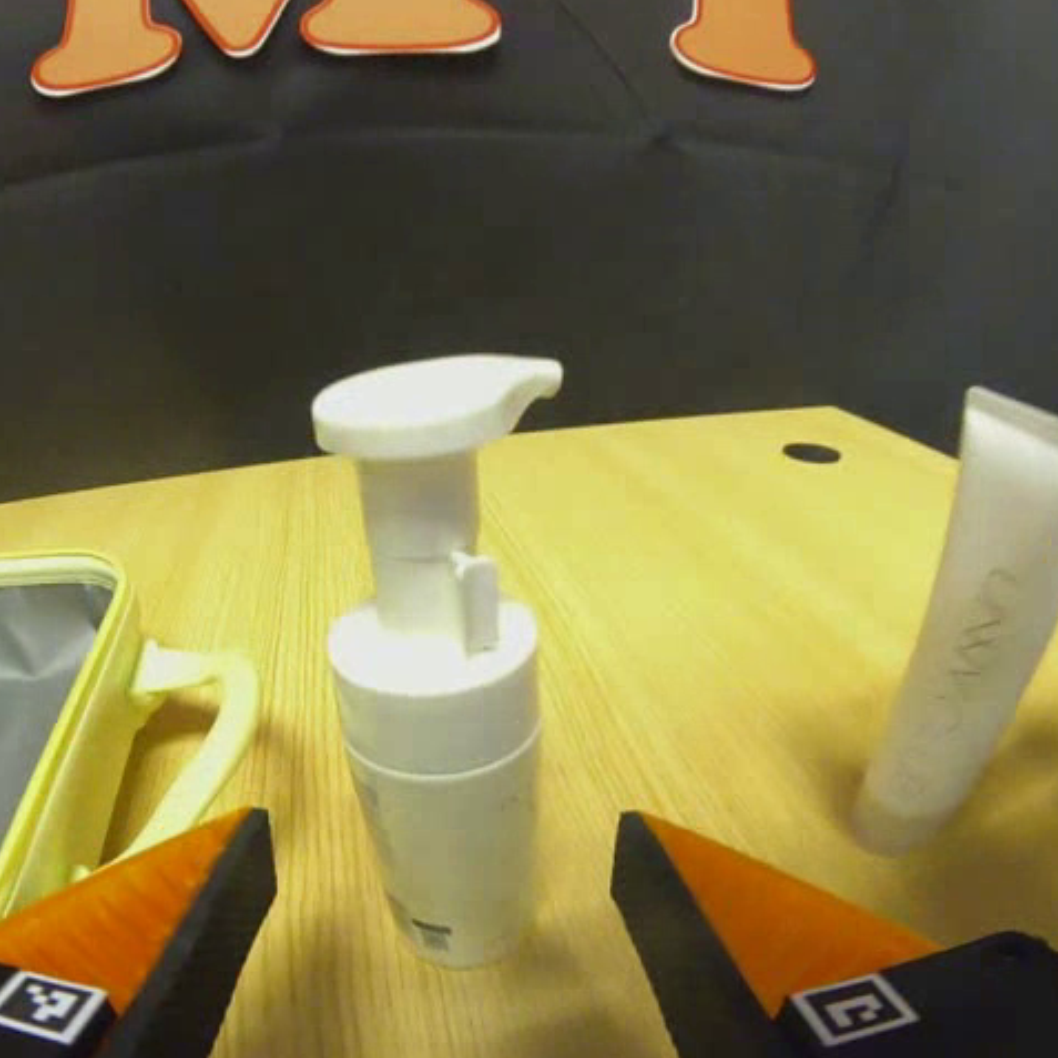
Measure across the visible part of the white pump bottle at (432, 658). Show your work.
Physical span ≈ 3.9 cm
Endpoints: (329, 653), (537, 665)
Span in pixels = √((537 − 329)² + (665 − 653)²) = 208 px
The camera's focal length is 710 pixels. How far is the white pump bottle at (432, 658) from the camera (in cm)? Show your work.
Depth = focal length × physical span ÷ span in pixels = 710 × 3.9 ÷ 208 = 13.3 cm
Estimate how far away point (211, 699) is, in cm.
32.4
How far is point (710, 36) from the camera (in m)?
0.467
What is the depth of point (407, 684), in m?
0.125
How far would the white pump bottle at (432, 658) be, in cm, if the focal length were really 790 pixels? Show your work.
Depth = focal length × physical span ÷ span in pixels = 790 × 3.9 ÷ 208 = 14.8 cm
